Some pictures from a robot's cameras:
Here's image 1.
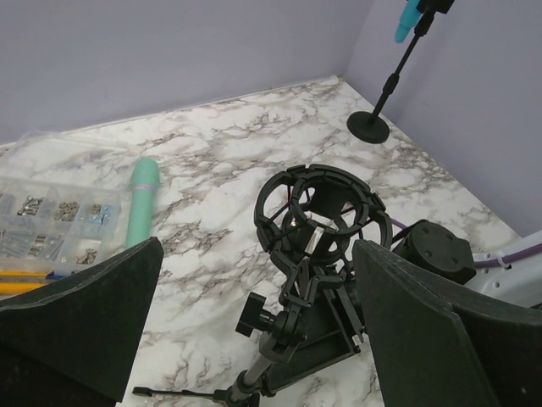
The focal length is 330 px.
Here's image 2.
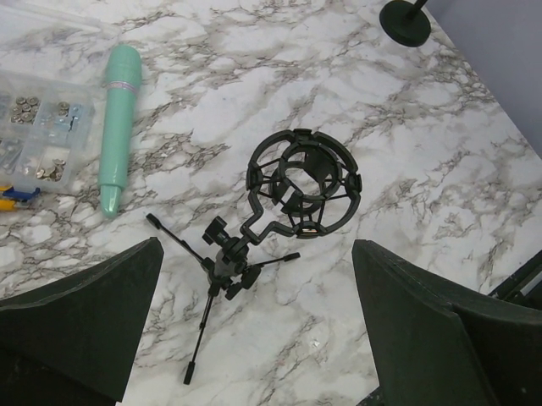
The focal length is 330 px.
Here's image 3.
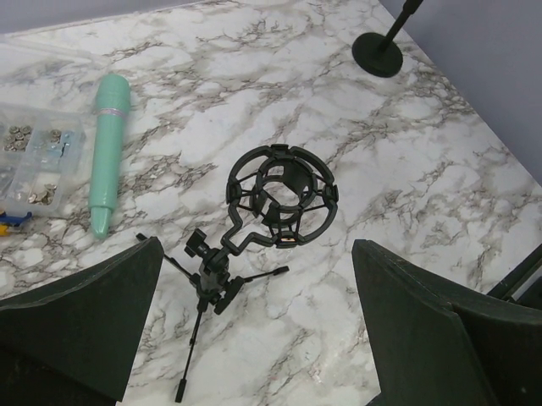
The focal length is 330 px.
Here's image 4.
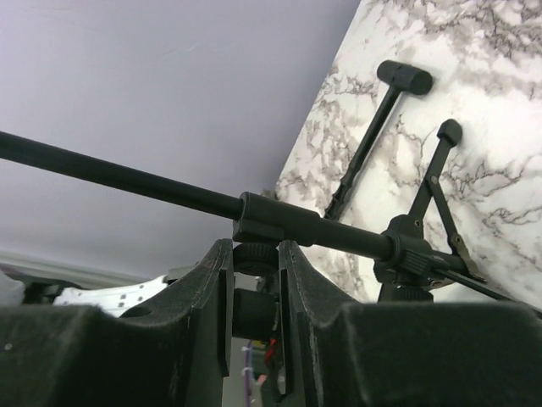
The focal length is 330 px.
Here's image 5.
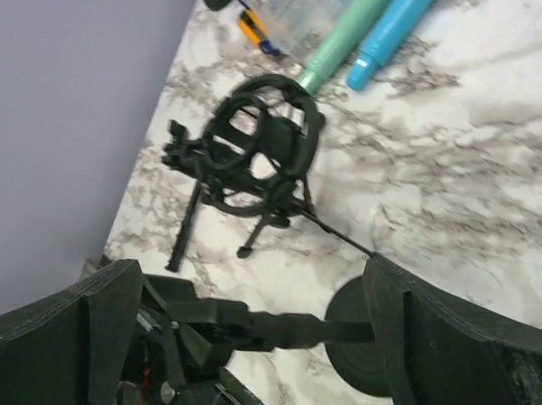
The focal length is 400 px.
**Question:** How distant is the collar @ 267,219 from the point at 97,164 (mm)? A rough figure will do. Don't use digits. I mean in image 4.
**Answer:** seventy-five millimetres

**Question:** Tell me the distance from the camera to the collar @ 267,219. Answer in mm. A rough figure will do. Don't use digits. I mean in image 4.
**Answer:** one hundred fifty-two millimetres

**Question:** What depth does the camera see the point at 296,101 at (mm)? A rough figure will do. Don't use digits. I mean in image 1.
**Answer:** eight hundred forty-six millimetres

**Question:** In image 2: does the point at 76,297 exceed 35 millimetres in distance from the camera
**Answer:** yes

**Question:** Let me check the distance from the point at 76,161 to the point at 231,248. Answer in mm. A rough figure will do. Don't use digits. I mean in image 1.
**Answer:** three hundred twenty-one millimetres

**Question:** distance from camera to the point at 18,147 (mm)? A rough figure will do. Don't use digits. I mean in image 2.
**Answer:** three hundred ninety-three millimetres

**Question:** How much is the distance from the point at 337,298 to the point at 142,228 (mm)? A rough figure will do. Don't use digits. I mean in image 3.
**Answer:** two hundred seventy-seven millimetres

